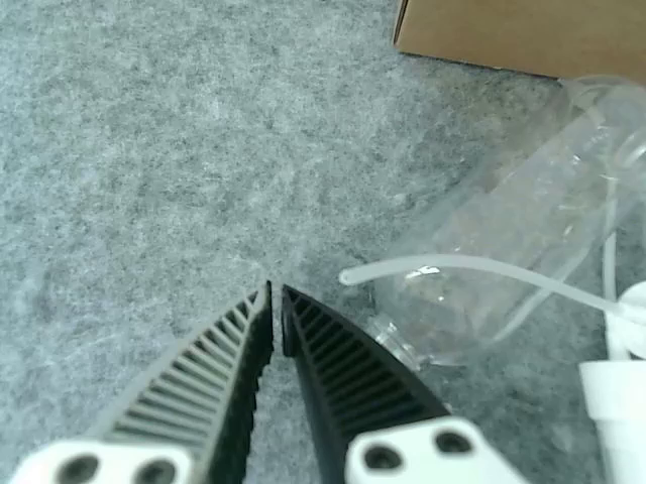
Input: Say the depth of the point at (265, 138).
Options: 173 millimetres | 93 millimetres
Output: 173 millimetres
Input: Estimate the camera's range to the point at (579, 259).
Options: 81 millimetres | 155 millimetres | 296 millimetres
Output: 155 millimetres
Input: depth of the point at (113, 81)
Options: 292 millimetres | 111 millimetres | 180 millimetres | 473 millimetres
Output: 180 millimetres
Input: the depth at the point at (513, 225)?
Options: 72 millimetres | 154 millimetres
Output: 154 millimetres
